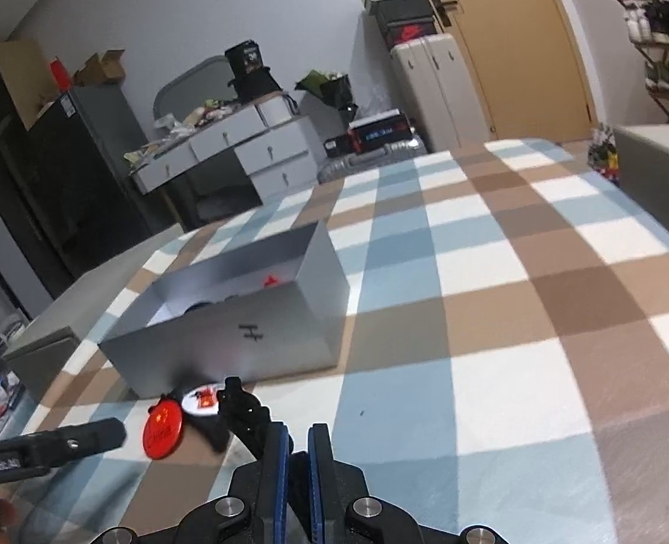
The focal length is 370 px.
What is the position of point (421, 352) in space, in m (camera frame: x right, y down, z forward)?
(0.052, 0.046, 0.208)

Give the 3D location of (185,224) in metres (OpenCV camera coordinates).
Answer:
(-0.890, -0.314, 2.091)

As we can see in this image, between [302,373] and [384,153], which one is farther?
[384,153]

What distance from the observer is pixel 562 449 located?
12.0 centimetres

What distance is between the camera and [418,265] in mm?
298

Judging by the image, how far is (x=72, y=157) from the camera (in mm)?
1713

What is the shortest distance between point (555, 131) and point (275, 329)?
2406mm

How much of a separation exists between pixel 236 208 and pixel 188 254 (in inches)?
59.16

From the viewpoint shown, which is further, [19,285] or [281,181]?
[19,285]

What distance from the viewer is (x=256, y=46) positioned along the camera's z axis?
153.4cm

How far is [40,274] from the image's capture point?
2226 mm

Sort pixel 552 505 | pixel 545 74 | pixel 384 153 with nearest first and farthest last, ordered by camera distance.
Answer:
pixel 552 505, pixel 384 153, pixel 545 74

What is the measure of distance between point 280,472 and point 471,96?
1744 millimetres

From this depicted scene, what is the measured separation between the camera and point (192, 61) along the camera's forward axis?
1.897m

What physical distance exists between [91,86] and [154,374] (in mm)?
2332

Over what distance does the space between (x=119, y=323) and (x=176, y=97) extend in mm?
2182

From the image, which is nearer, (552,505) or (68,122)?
(552,505)

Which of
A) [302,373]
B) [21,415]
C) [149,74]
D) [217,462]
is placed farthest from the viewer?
[149,74]

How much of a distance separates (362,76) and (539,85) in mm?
1082

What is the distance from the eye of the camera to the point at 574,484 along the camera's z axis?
104 millimetres

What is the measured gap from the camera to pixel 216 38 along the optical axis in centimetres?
182.7

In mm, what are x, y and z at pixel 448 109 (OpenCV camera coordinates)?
(521, -751, 1492)

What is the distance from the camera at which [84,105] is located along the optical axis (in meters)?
1.612
